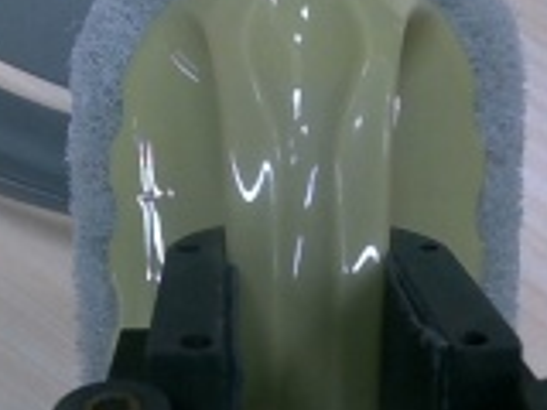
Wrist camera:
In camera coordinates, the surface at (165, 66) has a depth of 0.123 m.
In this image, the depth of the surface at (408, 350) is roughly 0.085 m.
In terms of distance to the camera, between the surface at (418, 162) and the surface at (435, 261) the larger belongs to the surface at (418, 162).
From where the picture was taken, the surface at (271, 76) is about 0.098 m away.
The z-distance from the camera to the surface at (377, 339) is 0.096 m.
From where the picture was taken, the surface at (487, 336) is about 0.079 m away.
